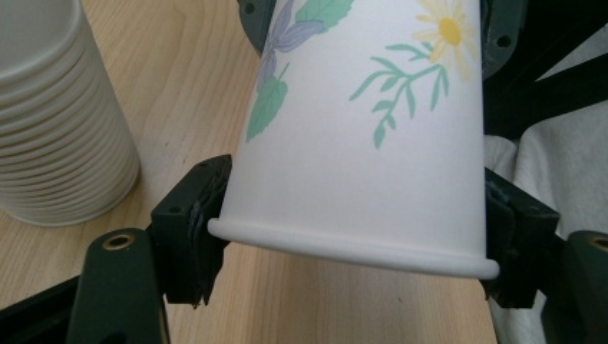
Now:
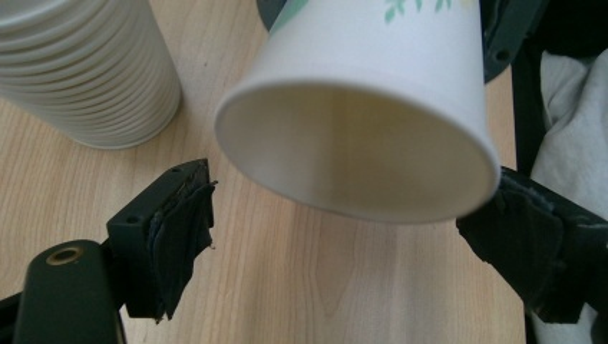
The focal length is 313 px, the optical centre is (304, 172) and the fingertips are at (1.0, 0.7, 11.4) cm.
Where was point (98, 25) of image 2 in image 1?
[56, 93]
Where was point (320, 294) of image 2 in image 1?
out of view
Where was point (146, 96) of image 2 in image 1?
[101, 167]
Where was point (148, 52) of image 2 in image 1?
[105, 124]
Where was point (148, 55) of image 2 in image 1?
[105, 126]
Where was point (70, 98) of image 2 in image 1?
[18, 165]
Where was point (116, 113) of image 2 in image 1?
[66, 184]
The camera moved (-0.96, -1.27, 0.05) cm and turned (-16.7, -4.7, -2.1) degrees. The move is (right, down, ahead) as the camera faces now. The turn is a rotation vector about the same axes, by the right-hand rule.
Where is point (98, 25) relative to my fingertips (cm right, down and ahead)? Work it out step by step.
Same point in image 1: (56, 93)
Lens distortion: small
Without the rotation = (56, 93) rotated by (16.7, 4.7, 2.1) degrees = (72, -16)
Disparity in y = -16 - 25 = -41 px
Pixels from centre = -16 - 172 = -188 px
Depth = (focal length * move down - pixels from centre * move ahead) / disparity = (313 * (-1.27) - (-188) * 0.05) / (-41) = (-397.51 - (-9.4)) / (-41) = -388.11 / (-41) = 9.5 cm
Right of the camera = (x - centre x) * depth / focal length = (98 - 304) * 9.5 / 313 = -6.3 cm
Down from the camera = (y - centre y) * depth / focal length = (25 - 172) * 9.5 / 313 = -4.5 cm
From the fingertips = (right, down, depth) - fingertips = (-6.3, -4.5, 9.5) - (1.0, 0.7, 11.4) = (-7.3, -5.2, -1.9) cm
Between the fingers? no
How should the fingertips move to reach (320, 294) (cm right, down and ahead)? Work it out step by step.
Same point in image 1: out of view, so can't triangulate
Depth by eye: about 17.6 cm
Right of the camera = (x - centre x) * depth / focal length = (320 - 304) * 17.6 / 313 = 0.9 cm
Down from the camera = (y - centre y) * depth / focal length = (294 - 172) * 17.6 / 313 = 6.9 cm
From the fingertips = (right, down, depth) - fingertips = (0.9, 6.9, 17.6) - (1.0, 0.7, 11.4) = (-0.1, 6.2, 6.2) cm
Between the fingers? no
